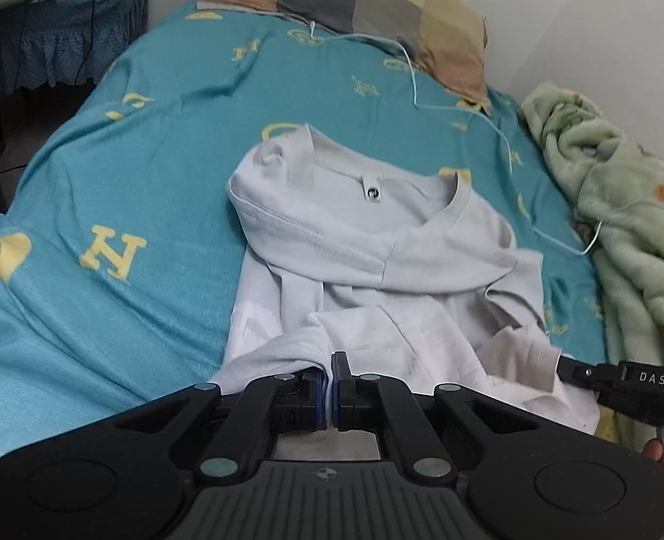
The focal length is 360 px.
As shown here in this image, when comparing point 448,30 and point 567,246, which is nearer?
point 567,246

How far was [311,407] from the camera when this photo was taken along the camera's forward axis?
0.334 feet

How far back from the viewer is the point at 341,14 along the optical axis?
632mm

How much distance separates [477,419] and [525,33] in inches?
54.46

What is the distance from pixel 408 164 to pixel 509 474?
38.1 centimetres

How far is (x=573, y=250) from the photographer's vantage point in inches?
17.94

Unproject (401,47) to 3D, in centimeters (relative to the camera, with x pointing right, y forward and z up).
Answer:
(15.2, 67.1, 48.0)

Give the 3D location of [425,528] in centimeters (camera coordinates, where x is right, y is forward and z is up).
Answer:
(1.4, 4.4, -3.9)

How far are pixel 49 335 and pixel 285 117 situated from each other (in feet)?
1.01

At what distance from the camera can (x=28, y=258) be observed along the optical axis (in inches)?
6.26

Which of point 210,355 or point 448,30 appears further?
point 448,30

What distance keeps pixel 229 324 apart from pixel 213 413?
122mm

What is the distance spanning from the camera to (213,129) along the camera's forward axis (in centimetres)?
30.4

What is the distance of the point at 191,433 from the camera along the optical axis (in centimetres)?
7.2

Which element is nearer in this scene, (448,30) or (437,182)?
(437,182)

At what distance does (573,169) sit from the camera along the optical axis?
58.4 centimetres

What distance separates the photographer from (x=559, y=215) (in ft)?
1.77

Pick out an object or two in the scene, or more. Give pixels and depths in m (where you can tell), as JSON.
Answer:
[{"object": "green fleece blanket", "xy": [641, 237]}, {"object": "teal bed sheet", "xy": [138, 130], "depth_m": 0.265}, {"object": "white cable", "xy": [509, 151]}, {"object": "blue chair", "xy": [46, 17]}, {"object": "pale grey T-shirt", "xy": [372, 247], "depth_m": 0.200}]
